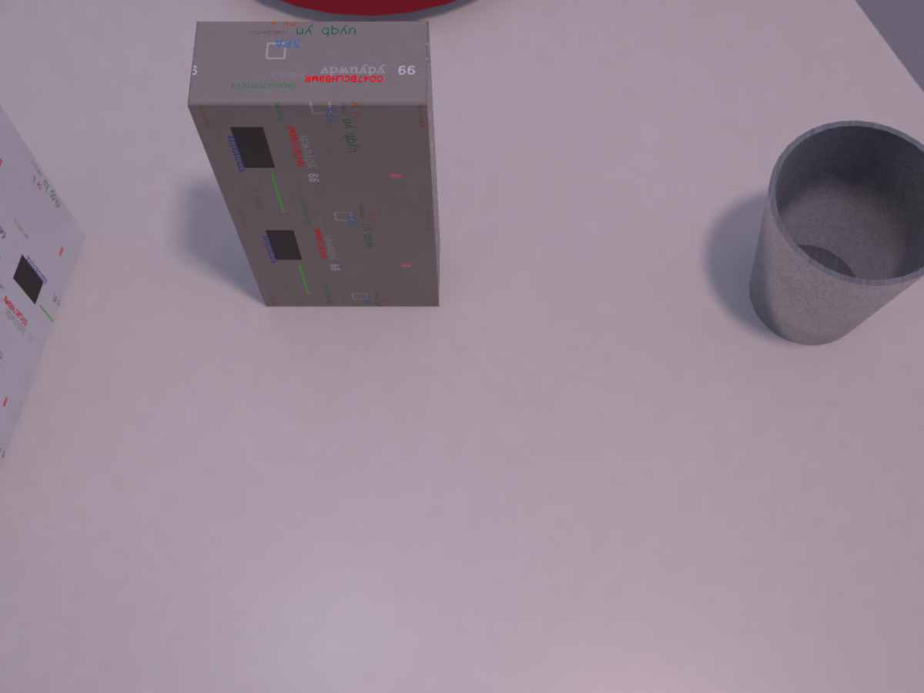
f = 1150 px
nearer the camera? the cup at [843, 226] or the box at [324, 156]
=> The box.
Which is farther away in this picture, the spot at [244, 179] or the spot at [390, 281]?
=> The spot at [390, 281].
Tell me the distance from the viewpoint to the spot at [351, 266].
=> Around 575 millimetres.
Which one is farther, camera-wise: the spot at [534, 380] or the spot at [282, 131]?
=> The spot at [534, 380].
